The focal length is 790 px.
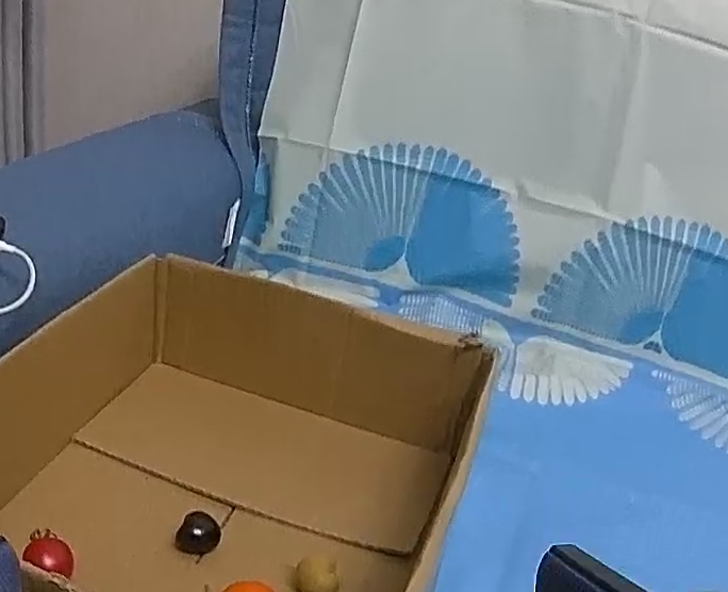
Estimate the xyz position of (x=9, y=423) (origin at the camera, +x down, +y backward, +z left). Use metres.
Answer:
(0.079, -0.470, 0.226)

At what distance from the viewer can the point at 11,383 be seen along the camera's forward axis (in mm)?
467

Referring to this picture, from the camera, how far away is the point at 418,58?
0.853 m

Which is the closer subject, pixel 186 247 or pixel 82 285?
pixel 82 285

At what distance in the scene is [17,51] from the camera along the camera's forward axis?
3.683ft

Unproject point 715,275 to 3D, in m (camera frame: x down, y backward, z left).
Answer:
(-0.028, -0.808, -0.382)

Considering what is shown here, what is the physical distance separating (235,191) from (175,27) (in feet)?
1.300

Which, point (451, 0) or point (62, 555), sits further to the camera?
point (451, 0)

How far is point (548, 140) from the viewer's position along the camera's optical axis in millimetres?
833

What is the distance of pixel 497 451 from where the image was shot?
0.680 m

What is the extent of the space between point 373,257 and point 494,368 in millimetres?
376

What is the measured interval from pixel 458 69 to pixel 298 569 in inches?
22.71

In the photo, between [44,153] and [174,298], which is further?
[44,153]

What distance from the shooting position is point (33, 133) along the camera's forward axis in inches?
47.91

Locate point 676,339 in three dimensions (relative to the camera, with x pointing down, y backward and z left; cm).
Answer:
(4.2, -83.2, -34.5)

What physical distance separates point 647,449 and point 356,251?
0.389m

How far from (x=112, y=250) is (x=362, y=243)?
12.73 inches

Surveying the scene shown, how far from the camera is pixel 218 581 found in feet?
1.518

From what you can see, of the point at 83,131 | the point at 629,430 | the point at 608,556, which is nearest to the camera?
the point at 608,556

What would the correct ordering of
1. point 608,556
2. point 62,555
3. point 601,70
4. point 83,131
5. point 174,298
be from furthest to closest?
point 83,131 > point 601,70 > point 174,298 > point 608,556 > point 62,555

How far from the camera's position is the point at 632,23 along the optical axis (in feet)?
2.593

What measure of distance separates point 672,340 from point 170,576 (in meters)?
0.604

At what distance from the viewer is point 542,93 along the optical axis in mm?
827
